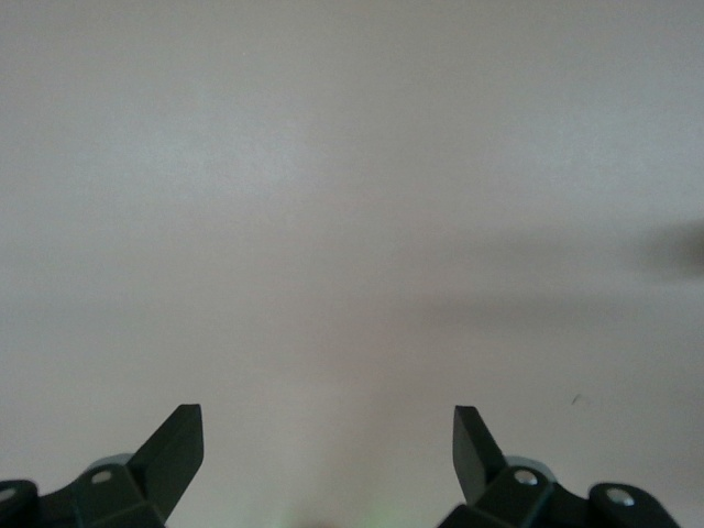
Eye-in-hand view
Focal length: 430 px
At what distance from the camera does the spot at pixel column 512, row 278 appear in centimetres? Reply in plain English.

In this image, the depth of the spot at pixel column 512, row 278 is roughly 60.0 cm.

Who's farther from the camera here, the spot at pixel column 111, row 493 or the spot at pixel column 649, row 278? Reply in plain English.

Comparing the spot at pixel column 111, row 493 with the spot at pixel column 649, row 278, the object at greater depth is the spot at pixel column 649, row 278.

What is the direct line distance between the spot at pixel column 89, row 112 and the spot at pixel column 482, row 278 in centimetres? Reply in plain English.

The real-world distance between the spot at pixel column 89, row 112 and the spot at pixel column 482, row 278 is approximately 58.8 cm.

Depth of the spot at pixel column 89, row 112 from the viewer in centimetres? Reply in plain English.

From the viewpoint of this photo, the spot at pixel column 89, row 112 is 57.7 cm away.

Give me the range from the camera to the spot at pixel column 581, row 343. (Unit: centimetres) Reply in plain English.

The camera depth at the spot at pixel column 581, row 343 is 61.4 cm.

Could you estimate how far the spot at pixel column 585, row 86 is from the camera in centimetres? Reply in plain English.

Along the camera's viewing axis, the spot at pixel column 585, row 86 is 55.1 cm out.

Give me the range from the camera to the spot at pixel column 482, row 278. (Unit: centimetres) Reply in plain English.

The spot at pixel column 482, row 278 lies at roughly 60.1 cm from the camera.

